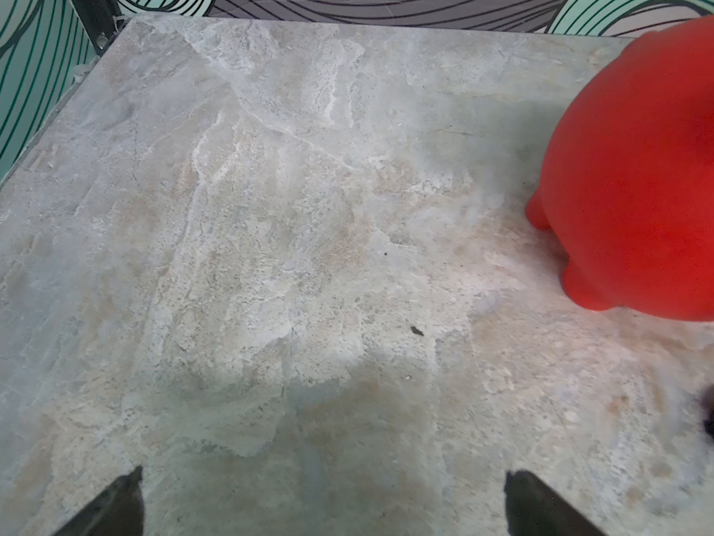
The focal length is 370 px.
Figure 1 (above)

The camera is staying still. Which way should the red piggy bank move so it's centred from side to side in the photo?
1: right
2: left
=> 2: left
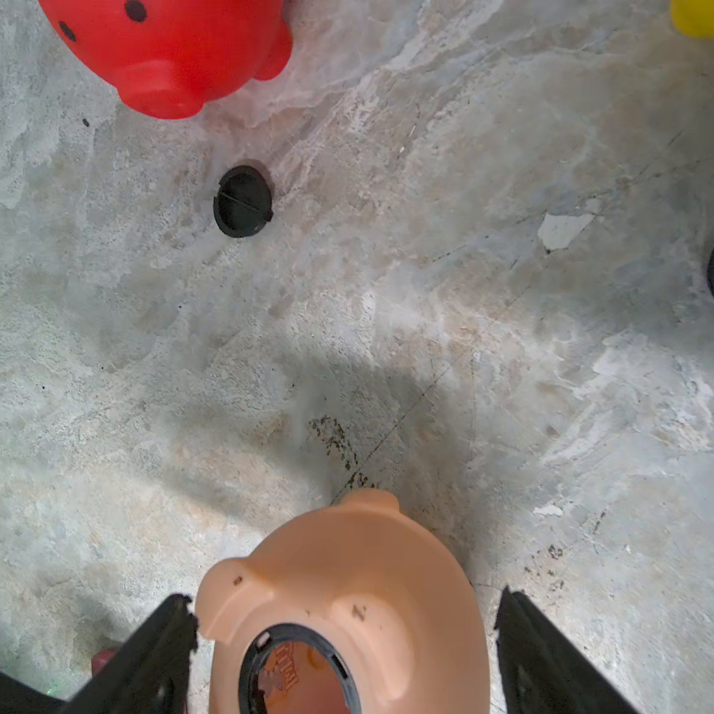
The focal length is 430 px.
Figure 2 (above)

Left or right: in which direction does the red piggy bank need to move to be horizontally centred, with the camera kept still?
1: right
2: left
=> 1: right
